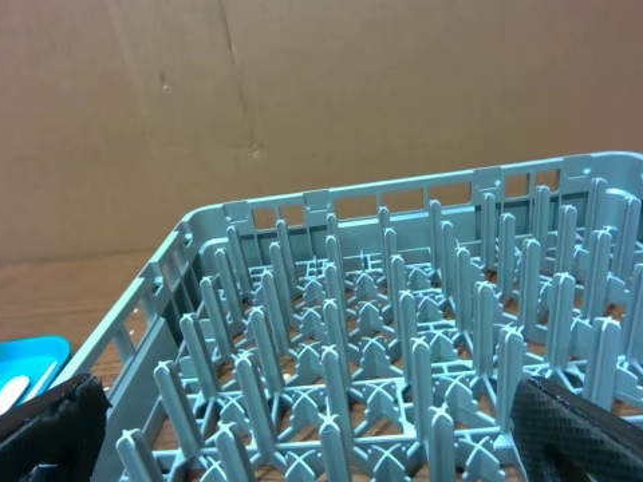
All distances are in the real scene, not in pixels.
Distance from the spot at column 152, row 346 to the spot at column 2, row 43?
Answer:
roughly 19.5 inches
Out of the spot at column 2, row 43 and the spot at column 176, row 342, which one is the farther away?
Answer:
the spot at column 2, row 43
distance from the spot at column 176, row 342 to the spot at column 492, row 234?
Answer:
roughly 13.4 inches
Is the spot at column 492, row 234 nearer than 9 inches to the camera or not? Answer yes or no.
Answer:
no
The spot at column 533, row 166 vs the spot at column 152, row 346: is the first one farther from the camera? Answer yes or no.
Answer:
yes
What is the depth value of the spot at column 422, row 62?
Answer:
roughly 21.0 inches
